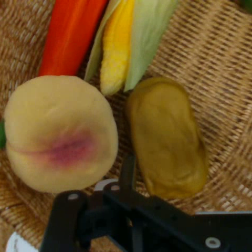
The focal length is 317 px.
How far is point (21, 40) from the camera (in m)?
0.26
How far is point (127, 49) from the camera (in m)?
0.23
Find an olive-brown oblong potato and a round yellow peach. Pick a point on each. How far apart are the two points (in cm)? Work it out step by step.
Olive-brown oblong potato: at (166, 137), depth: about 24.5 cm
Round yellow peach: at (61, 132), depth: about 19.5 cm
Difference across the image: about 6.7 cm
Depth difference = 24.5 - 19.5 = 5.0 cm
Total distance = sqrt(difference across the image^2 + depth difference^2) = sqrt(6.7^2 + 5.0^2) = 8.4 cm
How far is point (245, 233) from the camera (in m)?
0.11
